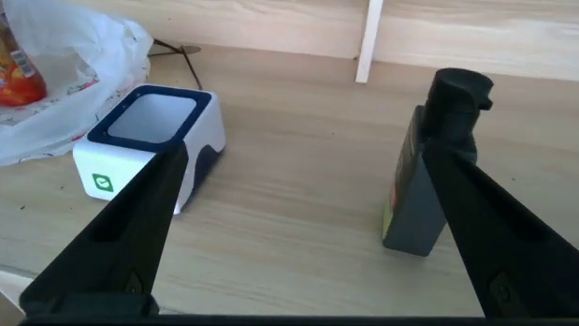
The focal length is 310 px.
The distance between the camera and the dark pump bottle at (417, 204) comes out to 8 inches.
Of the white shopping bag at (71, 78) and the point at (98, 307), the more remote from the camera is the white shopping bag at (71, 78).
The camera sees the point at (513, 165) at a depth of 13 inches.
